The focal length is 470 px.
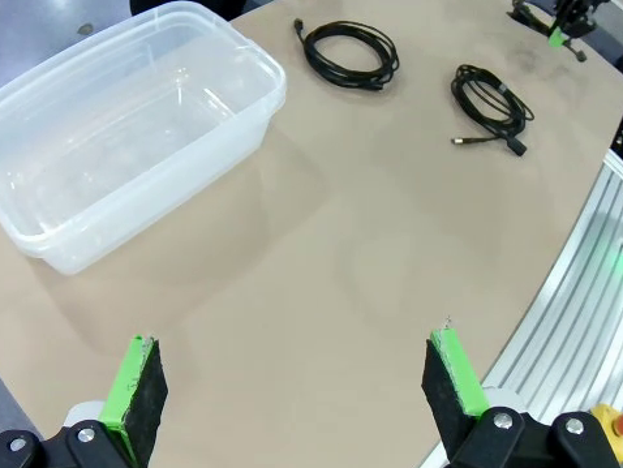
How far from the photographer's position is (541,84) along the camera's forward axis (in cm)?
76.6

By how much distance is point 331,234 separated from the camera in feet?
1.773

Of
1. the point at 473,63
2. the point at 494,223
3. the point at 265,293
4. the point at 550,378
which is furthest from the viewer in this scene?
the point at 473,63

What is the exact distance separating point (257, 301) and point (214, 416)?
0.417 ft

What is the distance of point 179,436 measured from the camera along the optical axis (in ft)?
1.337

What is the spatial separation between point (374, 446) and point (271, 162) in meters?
0.347

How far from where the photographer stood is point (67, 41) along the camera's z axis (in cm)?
180.8

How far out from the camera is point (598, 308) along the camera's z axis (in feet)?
2.425

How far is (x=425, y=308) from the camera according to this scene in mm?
518

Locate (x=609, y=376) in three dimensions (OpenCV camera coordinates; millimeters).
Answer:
(517, 247, 678)

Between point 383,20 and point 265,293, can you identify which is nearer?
point 265,293

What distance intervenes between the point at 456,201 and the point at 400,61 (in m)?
0.261

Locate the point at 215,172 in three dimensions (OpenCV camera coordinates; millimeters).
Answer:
(-108, -69, 521)

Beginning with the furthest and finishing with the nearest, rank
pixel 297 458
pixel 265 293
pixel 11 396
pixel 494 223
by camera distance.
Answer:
pixel 11 396, pixel 494 223, pixel 265 293, pixel 297 458

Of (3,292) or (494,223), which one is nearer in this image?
(3,292)

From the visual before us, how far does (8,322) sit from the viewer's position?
41.9 centimetres

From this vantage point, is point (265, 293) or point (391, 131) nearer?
point (265, 293)

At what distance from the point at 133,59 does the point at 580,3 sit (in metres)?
0.656

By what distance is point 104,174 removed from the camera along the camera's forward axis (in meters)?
0.512

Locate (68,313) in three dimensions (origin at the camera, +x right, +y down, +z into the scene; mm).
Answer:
(-250, 84, 438)

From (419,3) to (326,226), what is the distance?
1.759 feet

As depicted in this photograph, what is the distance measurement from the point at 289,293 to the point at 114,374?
0.200 meters

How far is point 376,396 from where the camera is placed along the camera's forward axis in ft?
1.512
